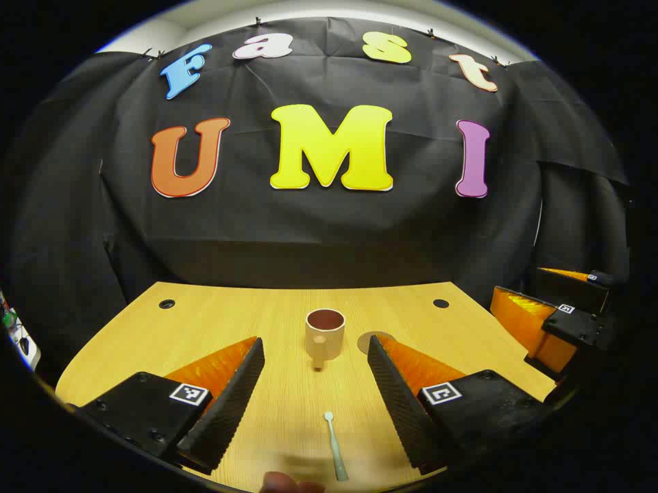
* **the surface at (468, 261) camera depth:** 61.3 centimeters
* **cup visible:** YES
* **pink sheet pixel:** not in this picture
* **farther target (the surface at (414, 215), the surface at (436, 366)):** the surface at (414, 215)
